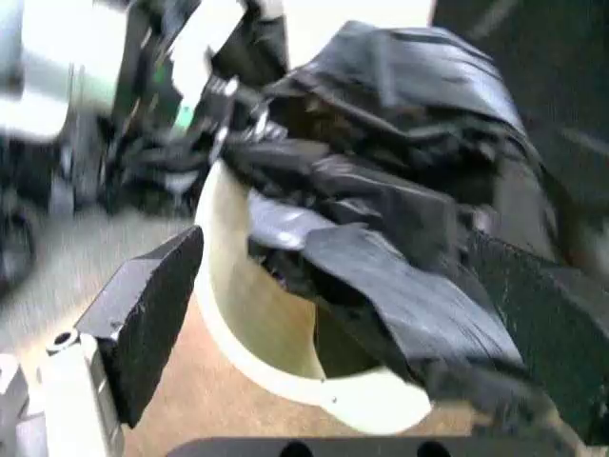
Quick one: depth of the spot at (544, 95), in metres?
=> 0.369 metres
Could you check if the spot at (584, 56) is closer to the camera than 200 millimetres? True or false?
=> False
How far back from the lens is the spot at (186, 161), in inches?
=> 33.3 inches
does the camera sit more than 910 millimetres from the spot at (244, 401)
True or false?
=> False
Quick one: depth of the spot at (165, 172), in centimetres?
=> 85.2 centimetres
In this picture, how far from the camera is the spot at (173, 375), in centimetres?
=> 57.9 centimetres
